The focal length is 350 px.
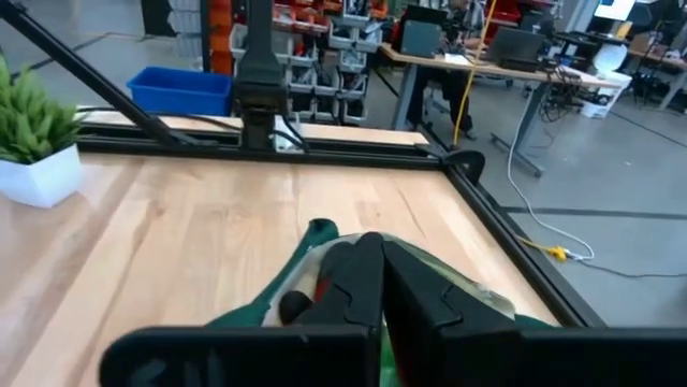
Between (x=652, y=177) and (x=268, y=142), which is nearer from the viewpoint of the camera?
(x=268, y=142)

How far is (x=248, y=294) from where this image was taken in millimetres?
374

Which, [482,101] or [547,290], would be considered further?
[482,101]

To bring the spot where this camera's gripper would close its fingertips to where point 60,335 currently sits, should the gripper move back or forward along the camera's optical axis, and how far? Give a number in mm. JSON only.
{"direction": "forward", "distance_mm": 194}

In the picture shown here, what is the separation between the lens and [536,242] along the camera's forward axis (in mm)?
2074

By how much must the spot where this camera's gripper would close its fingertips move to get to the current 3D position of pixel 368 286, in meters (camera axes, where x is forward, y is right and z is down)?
(-0.036, -0.006, 0.000)

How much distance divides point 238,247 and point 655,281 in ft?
8.015

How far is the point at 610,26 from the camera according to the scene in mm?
4407

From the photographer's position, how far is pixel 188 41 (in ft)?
8.173

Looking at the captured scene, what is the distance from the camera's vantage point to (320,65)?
2.256 metres

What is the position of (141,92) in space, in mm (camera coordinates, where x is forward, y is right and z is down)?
(1911, -1138, -571)

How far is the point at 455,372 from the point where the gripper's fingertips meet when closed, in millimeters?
59

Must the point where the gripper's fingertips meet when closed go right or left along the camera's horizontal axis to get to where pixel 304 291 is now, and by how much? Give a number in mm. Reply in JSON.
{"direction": "left", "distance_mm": 38}

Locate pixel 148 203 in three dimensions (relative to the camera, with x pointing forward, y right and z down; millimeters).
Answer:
(470, -269, 10)

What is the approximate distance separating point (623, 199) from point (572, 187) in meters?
0.387

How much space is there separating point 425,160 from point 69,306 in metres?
0.575

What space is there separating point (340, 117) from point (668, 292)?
84.02 inches

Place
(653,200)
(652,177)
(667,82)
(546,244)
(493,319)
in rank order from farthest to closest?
1. (667,82)
2. (652,177)
3. (653,200)
4. (546,244)
5. (493,319)

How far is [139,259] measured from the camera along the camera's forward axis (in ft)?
1.269

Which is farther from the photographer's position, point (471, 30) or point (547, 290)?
point (471, 30)

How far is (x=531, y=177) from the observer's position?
9.390 feet

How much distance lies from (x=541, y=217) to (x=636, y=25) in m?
3.933

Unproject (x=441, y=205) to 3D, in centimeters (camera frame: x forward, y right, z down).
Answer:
(58.7, 16.0, 1.6)

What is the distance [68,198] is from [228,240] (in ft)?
0.732

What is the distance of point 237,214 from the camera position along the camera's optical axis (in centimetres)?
48.1

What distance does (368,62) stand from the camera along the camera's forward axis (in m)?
2.266

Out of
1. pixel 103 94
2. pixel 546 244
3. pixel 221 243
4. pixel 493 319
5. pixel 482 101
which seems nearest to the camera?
pixel 493 319
